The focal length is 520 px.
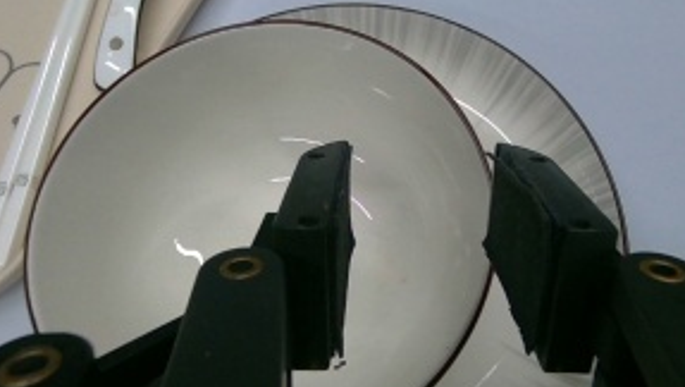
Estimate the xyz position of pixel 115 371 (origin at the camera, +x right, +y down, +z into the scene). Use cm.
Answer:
(-2.7, 2.1, 6.5)

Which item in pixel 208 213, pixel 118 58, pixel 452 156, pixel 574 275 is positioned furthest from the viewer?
pixel 118 58

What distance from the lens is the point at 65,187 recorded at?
0.461 ft

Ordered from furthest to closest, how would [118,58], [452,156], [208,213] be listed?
[118,58] > [208,213] > [452,156]

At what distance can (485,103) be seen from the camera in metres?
0.20

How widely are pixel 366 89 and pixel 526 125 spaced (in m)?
0.07

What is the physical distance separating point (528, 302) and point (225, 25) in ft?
0.67

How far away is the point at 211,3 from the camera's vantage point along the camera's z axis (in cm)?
24.5

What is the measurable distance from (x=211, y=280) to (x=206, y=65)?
0.325ft

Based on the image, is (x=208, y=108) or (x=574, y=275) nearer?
(x=574, y=275)

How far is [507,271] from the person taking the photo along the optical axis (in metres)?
0.09

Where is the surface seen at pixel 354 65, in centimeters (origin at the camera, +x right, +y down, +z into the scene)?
(0.4, -3.8, 15.2)

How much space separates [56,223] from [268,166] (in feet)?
0.21

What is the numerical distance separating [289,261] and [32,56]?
0.712ft

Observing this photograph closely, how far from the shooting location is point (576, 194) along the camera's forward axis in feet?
0.27

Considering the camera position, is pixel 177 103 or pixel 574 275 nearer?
pixel 574 275

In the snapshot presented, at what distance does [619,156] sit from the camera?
0.697 feet

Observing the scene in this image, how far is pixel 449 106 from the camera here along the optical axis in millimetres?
136

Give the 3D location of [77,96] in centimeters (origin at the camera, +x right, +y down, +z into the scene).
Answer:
(-11.3, -4.2, 22.8)

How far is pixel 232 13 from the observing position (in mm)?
243

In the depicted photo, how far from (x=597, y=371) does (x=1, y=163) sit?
23.0 centimetres

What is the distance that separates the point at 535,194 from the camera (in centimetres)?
8.2

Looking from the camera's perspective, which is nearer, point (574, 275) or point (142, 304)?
point (574, 275)
